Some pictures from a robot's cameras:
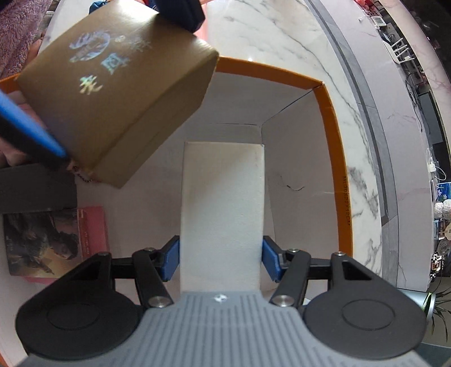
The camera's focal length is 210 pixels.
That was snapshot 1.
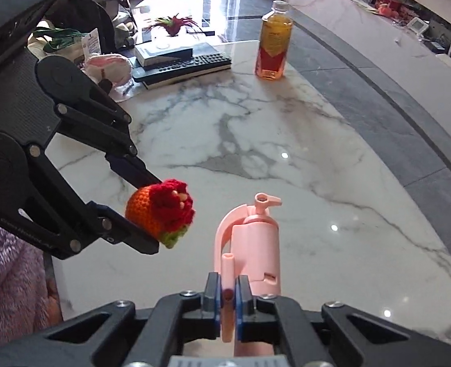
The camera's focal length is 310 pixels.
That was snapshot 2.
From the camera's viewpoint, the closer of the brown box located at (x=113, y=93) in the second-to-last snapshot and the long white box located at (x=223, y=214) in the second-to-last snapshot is the brown box.
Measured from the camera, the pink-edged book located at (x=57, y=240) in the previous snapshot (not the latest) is 13 cm away.
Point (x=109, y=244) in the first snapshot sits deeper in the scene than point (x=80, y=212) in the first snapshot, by 4 cm.
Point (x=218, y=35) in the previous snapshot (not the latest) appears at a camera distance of 26 cm.
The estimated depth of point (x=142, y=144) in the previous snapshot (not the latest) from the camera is 7 cm.
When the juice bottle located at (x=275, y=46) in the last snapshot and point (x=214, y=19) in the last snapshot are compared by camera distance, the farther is point (x=214, y=19) in the last snapshot.
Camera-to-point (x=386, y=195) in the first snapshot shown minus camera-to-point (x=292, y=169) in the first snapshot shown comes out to 88 cm.
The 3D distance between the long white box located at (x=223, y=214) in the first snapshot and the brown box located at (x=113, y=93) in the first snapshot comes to 8 cm.
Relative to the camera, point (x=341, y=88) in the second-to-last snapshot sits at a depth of 35 cm.
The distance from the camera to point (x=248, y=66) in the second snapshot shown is 70 cm.
